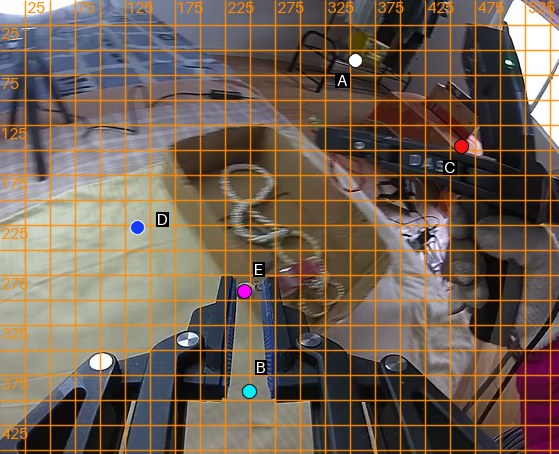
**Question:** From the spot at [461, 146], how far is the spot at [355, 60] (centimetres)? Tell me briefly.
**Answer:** Approximately 104.9 cm.

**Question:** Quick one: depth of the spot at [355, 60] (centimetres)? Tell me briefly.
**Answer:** Around 186.1 cm.

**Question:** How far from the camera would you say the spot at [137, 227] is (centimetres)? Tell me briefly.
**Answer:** Somewhere near 28.5 cm.

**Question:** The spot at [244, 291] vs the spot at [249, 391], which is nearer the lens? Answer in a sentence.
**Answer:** It looks like the spot at [244, 291] is nearer.

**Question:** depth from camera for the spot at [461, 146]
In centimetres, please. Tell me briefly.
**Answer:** Close to 142.9 cm.

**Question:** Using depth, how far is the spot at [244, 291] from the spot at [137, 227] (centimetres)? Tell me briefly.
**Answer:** Roughly 21.9 cm.

